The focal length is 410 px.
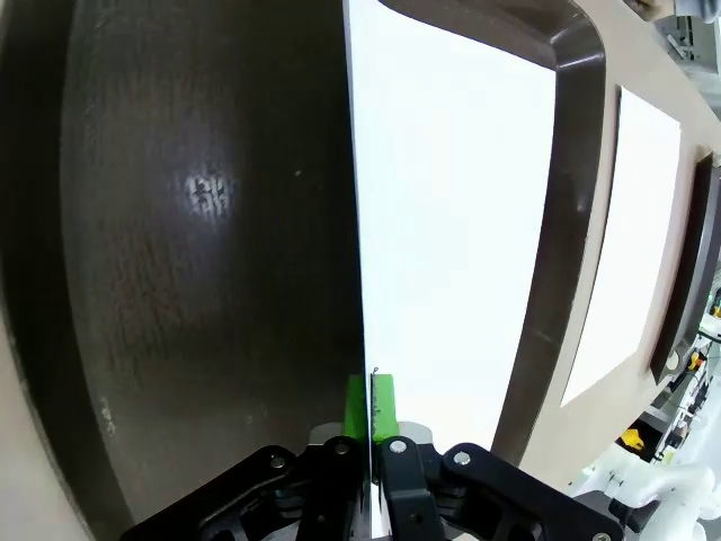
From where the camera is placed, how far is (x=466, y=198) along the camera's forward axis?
0.644ft

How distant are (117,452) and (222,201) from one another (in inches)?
4.51

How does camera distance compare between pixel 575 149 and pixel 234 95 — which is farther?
pixel 575 149

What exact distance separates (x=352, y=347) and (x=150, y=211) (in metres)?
0.11

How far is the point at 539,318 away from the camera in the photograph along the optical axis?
25.5 cm

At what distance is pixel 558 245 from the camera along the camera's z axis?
23.8 cm

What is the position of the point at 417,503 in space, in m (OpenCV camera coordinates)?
(0.013, 0.049, 0.078)

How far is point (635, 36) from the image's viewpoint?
259 mm

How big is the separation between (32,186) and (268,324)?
104 millimetres

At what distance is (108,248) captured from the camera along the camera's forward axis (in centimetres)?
11.8

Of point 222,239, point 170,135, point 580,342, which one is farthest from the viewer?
point 580,342

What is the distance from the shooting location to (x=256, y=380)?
165 millimetres

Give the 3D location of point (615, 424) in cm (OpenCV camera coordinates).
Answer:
(41.8, 24.1, 53.9)

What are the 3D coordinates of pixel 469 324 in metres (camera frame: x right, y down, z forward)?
(0.063, 0.028, 0.227)

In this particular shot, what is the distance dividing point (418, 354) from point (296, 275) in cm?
8.7

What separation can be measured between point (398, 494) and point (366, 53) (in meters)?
0.15

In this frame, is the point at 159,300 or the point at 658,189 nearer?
the point at 159,300

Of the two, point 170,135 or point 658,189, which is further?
point 658,189

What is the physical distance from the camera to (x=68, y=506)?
138 millimetres

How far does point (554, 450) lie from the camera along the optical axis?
0.40m

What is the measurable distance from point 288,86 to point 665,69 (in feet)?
1.40

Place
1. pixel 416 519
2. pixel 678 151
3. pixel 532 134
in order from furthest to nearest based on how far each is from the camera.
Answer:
pixel 678 151, pixel 532 134, pixel 416 519

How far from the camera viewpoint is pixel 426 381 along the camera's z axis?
0.728 feet
